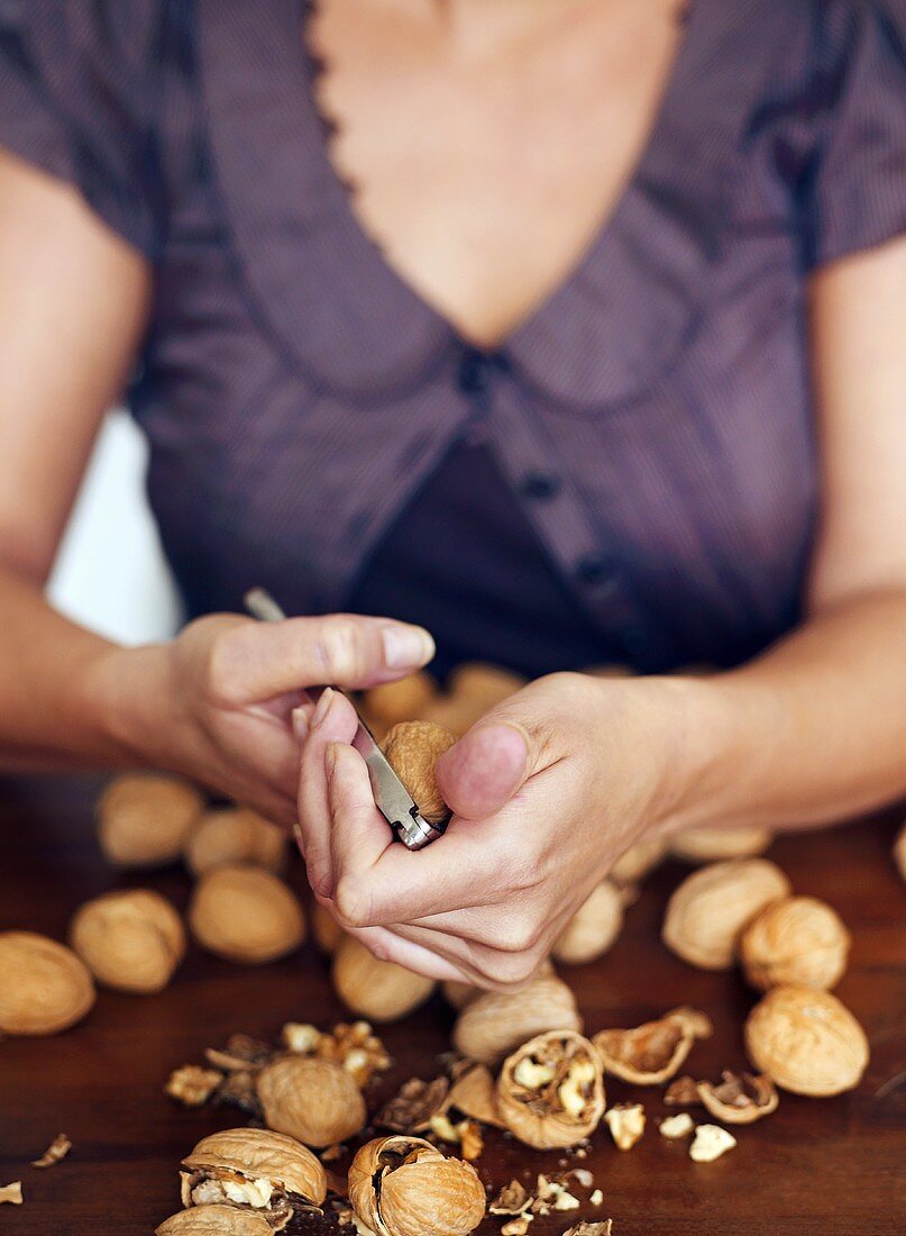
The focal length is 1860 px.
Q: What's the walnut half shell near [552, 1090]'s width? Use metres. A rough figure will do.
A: 0.04m
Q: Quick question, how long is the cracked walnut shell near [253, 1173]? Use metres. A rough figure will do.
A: It comes to about 0.04m.
